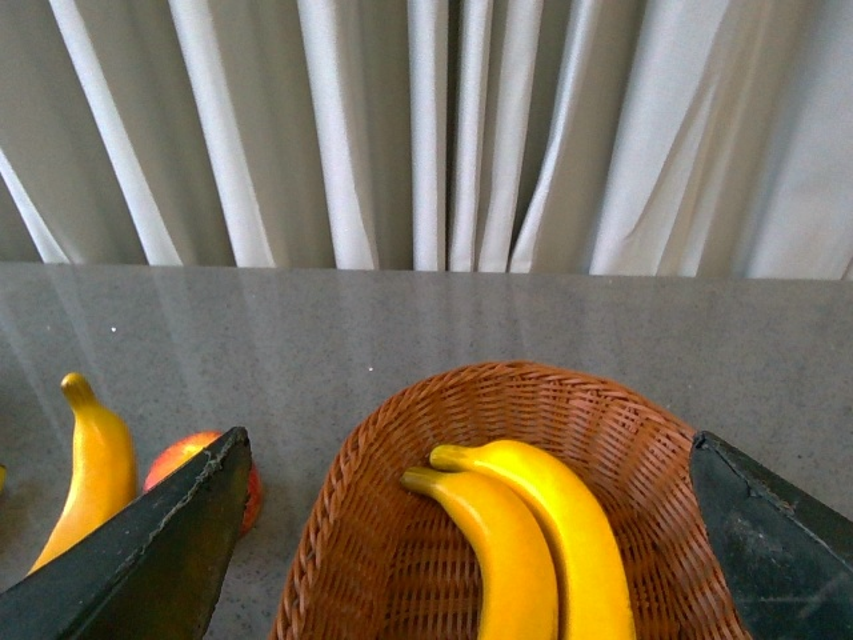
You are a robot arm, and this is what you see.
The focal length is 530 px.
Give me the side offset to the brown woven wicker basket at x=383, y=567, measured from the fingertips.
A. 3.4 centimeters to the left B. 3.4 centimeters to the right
A
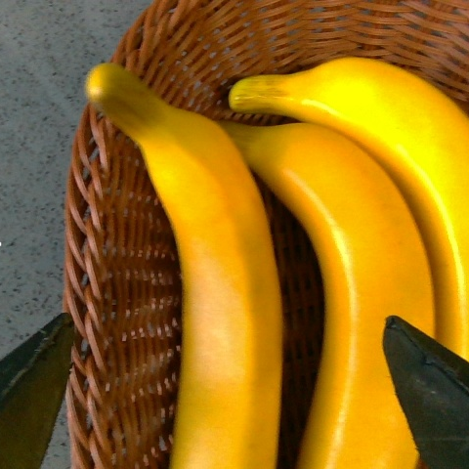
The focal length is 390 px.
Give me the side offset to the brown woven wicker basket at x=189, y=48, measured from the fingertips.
1.2 centimeters to the left
